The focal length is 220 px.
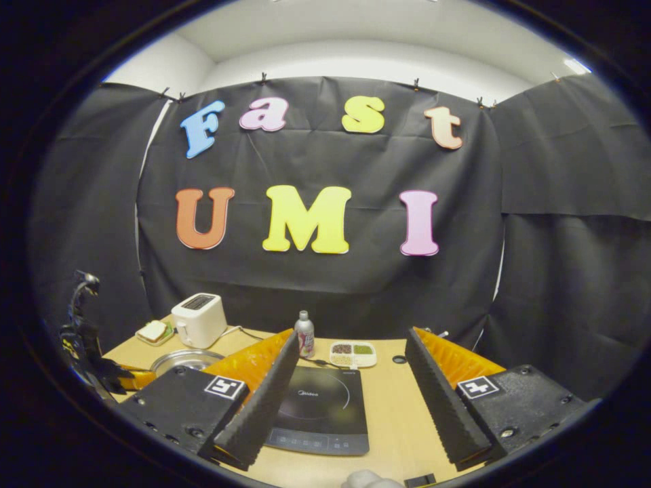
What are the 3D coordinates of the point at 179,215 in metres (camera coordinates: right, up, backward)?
(-0.734, 0.160, -0.906)

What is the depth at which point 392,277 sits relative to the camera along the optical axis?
0.855 metres

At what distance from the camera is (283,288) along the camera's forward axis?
906 mm

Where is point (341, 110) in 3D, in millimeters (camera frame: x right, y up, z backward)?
(54, 714, -857)

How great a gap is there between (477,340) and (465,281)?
15.54 inches

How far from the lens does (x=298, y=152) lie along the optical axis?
893mm

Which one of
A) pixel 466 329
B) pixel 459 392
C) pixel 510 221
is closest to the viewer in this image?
pixel 459 392

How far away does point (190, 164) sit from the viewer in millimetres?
905

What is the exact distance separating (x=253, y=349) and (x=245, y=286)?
2.863 feet

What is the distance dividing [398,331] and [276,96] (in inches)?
57.14

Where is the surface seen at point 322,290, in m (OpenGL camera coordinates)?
(-0.015, -0.217, -0.894)

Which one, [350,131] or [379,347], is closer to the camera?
[379,347]

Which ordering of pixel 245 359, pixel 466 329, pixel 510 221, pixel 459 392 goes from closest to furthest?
pixel 459 392 → pixel 245 359 → pixel 510 221 → pixel 466 329

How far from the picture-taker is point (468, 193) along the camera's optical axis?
2.570 feet

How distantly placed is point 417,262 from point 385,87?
1.015 m

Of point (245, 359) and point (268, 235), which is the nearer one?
point (245, 359)

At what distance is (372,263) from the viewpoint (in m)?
0.868

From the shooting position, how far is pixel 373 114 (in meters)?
0.850

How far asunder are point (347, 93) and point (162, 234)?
1.238 m

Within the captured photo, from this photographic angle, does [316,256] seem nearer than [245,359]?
No

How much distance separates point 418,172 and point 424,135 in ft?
0.744

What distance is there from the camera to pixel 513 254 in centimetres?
64.9

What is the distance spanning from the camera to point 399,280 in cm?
85.7
